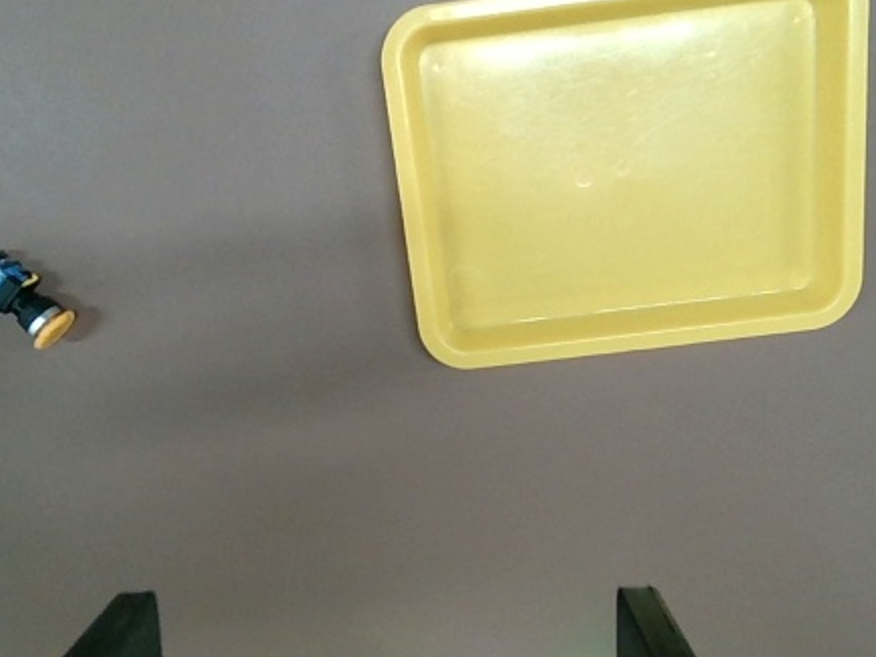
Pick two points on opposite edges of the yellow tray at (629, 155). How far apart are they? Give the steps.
Actual size ≈ 33.1 cm
Opposite edges: (401, 194), (865, 134)
Apparent size = √((865 - 401)² + (194 - 134)²) = 468 px
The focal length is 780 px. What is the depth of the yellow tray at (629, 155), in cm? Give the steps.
Depth = focal length · actual size / apparent size = 780 · 33.1 / 468 = 55.2 cm
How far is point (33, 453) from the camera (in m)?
0.653
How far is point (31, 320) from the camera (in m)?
0.588
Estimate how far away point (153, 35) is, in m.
0.557
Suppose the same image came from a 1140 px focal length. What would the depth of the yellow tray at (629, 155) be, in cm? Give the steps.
Depth = focal length · actual size / apparent size = 1140 · 33.1 / 468 = 80.6 cm
